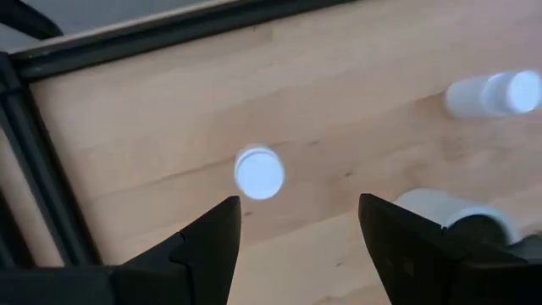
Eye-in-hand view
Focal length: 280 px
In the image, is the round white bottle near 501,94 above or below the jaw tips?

above

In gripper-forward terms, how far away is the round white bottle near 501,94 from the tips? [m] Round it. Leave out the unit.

0.15

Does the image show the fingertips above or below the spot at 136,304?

above

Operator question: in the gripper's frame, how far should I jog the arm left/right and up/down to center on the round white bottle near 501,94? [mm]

right by 194, then up by 24

